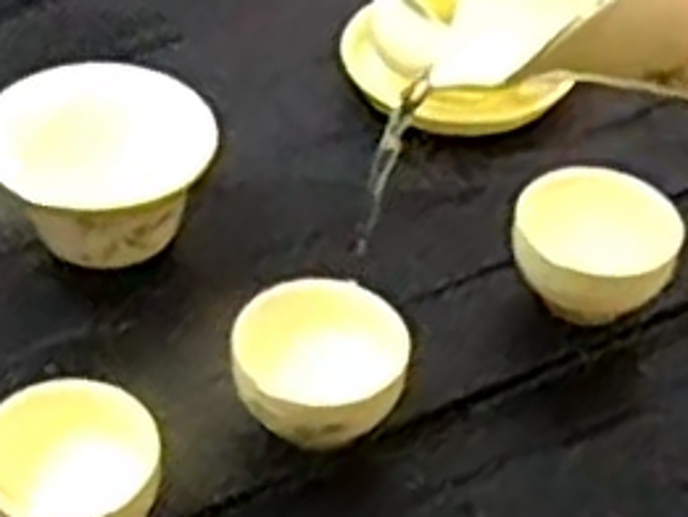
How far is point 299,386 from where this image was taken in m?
0.530

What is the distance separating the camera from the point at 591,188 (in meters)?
0.598

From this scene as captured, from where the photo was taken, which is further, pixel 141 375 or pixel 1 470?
pixel 141 375

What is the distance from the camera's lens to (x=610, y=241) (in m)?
0.589

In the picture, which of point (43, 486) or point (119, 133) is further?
point (119, 133)

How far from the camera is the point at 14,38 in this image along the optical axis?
745 millimetres

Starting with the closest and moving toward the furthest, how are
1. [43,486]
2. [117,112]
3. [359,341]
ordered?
[43,486], [359,341], [117,112]

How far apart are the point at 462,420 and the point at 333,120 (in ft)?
0.542

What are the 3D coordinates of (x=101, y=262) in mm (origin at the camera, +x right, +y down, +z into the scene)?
(-93, 2, 599)

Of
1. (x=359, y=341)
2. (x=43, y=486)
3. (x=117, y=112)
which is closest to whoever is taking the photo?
(x=43, y=486)

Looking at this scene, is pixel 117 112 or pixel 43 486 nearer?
pixel 43 486

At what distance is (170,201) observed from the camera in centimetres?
57.8

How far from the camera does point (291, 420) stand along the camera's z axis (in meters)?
0.529

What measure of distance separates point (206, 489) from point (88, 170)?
0.409 ft

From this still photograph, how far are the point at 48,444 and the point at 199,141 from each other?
14.4cm

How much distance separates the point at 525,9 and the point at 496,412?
0.194 m

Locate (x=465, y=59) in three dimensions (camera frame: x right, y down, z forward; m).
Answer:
(0.034, -0.056, 0.445)

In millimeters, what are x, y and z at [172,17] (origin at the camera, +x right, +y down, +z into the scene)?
(-84, -119, 772)

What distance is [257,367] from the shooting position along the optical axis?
0.531 m

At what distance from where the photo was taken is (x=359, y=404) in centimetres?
53.2

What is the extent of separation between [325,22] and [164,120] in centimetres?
17.6

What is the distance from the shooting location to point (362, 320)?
551 millimetres

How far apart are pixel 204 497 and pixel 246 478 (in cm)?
1.7
